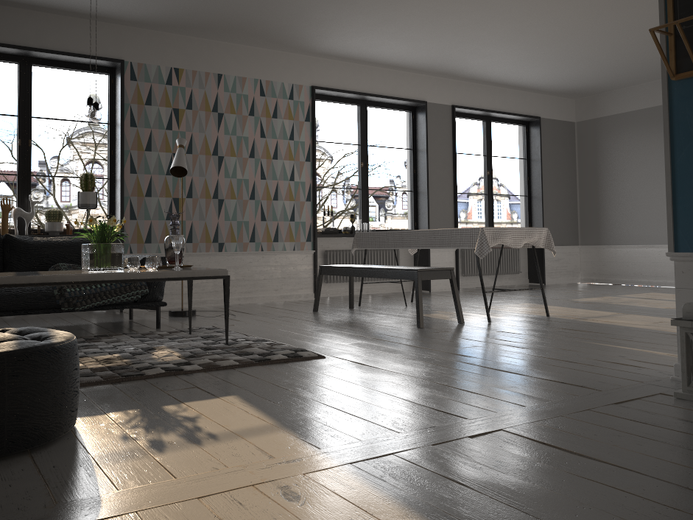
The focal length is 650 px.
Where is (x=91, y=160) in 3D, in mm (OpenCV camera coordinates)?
(-14195, -5511, 35802)

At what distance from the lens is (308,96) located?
7.90 meters

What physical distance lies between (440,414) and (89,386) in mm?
1677

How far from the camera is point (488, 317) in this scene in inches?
212

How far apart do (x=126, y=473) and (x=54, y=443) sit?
1.48 ft

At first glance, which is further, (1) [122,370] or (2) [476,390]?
(1) [122,370]

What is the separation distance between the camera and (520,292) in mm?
8624

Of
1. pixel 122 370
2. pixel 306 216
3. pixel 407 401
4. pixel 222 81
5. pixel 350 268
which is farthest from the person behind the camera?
pixel 306 216

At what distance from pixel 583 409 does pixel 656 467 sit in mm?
661

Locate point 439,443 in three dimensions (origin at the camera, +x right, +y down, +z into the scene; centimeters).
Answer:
(30, 60, 218)

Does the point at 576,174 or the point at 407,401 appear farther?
the point at 576,174

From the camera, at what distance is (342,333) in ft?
16.0

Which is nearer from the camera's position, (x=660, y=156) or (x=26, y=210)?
(x=26, y=210)

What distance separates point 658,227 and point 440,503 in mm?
9000

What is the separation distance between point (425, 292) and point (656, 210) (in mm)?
3678

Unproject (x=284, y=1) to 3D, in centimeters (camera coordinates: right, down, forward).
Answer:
(-59, -248, 608)

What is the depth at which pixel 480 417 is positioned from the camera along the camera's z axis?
248cm

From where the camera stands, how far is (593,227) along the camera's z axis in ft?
34.2

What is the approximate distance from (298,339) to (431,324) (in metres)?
1.28

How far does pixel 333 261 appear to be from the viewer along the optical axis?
8373 millimetres

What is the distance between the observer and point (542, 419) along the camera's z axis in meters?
2.45

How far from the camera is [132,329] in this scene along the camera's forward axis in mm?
5251

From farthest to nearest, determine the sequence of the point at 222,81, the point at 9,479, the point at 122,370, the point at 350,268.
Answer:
the point at 222,81 > the point at 350,268 > the point at 122,370 > the point at 9,479
